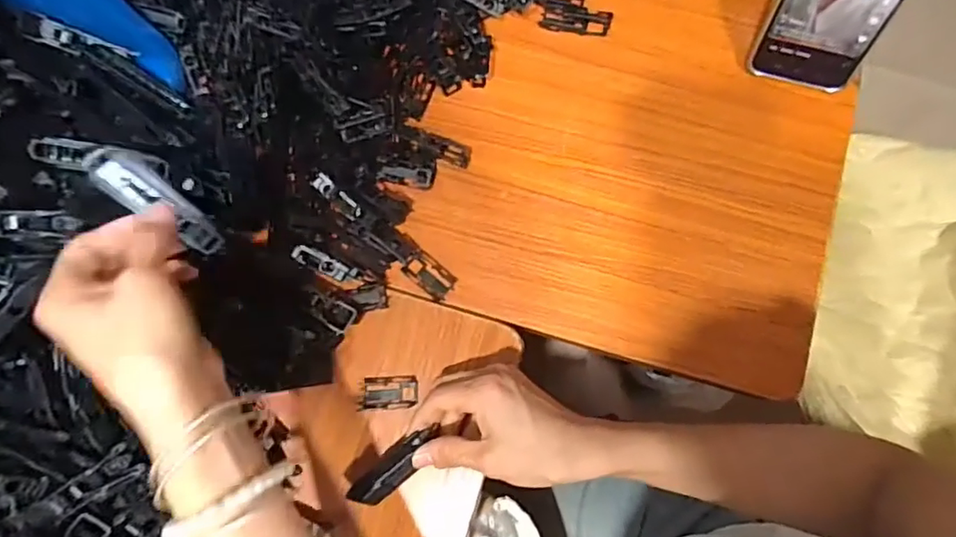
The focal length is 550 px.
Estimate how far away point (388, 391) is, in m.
0.395
